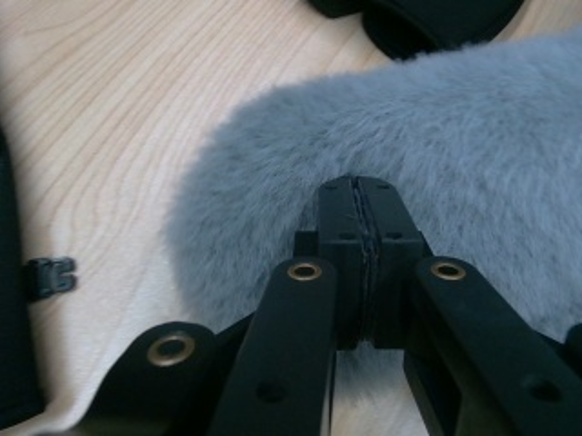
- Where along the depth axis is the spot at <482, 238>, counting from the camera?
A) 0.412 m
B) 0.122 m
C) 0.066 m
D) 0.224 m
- B) 0.122 m
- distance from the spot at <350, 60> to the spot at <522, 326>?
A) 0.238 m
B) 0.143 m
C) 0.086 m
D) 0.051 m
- B) 0.143 m
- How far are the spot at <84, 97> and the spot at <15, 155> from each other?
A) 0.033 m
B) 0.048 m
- A) 0.033 m
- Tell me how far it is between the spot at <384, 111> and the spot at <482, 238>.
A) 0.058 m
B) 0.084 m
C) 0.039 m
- A) 0.058 m
